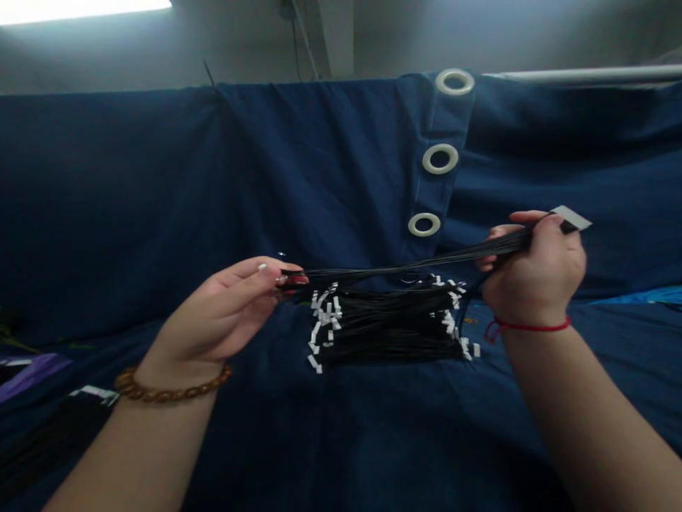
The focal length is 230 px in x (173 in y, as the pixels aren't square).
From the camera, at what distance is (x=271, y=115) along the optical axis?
44.7cm

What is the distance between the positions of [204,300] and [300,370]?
1.055 feet

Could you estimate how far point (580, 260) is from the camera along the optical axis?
0.528 feet

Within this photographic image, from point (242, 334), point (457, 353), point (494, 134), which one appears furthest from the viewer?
point (494, 134)

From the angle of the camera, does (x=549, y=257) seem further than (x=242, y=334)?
No

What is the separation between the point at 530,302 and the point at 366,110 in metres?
0.509

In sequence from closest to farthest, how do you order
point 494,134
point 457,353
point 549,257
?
1. point 549,257
2. point 457,353
3. point 494,134

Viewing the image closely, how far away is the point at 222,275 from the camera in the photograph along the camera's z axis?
191mm

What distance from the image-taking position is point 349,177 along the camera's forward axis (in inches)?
18.97

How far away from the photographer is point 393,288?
1.873 feet

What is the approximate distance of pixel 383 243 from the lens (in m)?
0.535

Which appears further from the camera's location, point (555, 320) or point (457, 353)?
point (457, 353)

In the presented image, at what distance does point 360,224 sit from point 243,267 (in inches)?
14.45

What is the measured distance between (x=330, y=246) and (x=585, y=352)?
45.8cm

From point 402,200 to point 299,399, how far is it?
1.681 feet

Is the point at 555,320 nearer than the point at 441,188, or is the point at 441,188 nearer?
the point at 555,320

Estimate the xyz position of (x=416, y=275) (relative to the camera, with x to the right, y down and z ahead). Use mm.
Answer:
(197, 70, 575)

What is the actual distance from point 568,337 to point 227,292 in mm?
257

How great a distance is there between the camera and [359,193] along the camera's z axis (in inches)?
19.41

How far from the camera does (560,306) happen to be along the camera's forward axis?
15.9 centimetres

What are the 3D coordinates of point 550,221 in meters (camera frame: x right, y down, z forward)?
(0.168, -0.037, 0.170)

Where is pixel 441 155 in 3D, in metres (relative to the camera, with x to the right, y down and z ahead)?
(0.205, -0.274, 0.452)

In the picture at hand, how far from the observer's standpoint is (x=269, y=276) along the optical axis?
0.542ft
